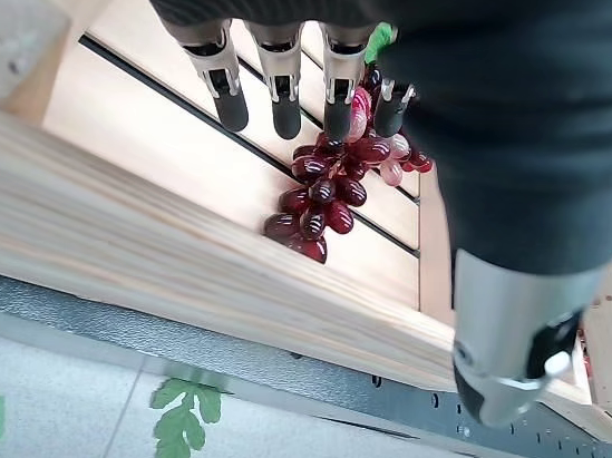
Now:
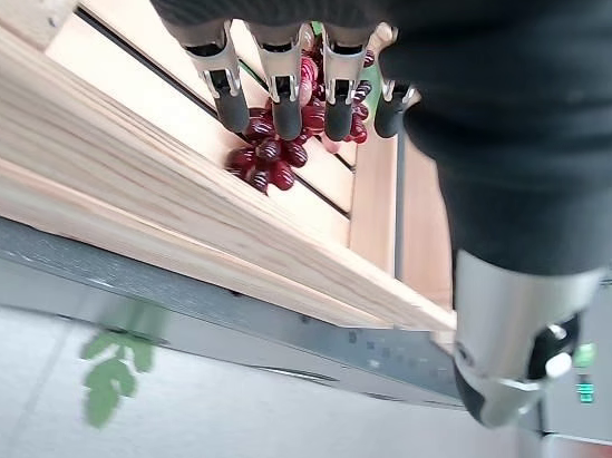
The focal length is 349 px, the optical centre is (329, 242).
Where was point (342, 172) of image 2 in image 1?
[406, 205]
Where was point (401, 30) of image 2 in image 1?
on the gripper
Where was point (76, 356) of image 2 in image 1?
[147, 405]
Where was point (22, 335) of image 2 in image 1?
[99, 386]
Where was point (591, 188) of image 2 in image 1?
on the gripper
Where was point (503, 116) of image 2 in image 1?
on the gripper
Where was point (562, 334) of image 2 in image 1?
on the gripper
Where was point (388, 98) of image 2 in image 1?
on the gripper
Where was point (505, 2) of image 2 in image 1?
on the gripper
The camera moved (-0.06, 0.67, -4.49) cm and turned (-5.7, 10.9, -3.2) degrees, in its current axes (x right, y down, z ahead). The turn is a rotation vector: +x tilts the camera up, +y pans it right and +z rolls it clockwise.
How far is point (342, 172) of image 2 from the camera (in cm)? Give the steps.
Same point in image 1: (406, 205)
Lens distortion: small
Without the rotation = (406, 205) rotated by (5.7, -10.9, 3.2) degrees = (342, 173)
Shift in y = 173 - 172 = 1 px, too small to triangulate
Depth ≈ 41.8 cm
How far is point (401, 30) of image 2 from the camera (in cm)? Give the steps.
Same point in image 1: it moves with the camera, so can't triangulate
Depth ≈ 6.0 cm
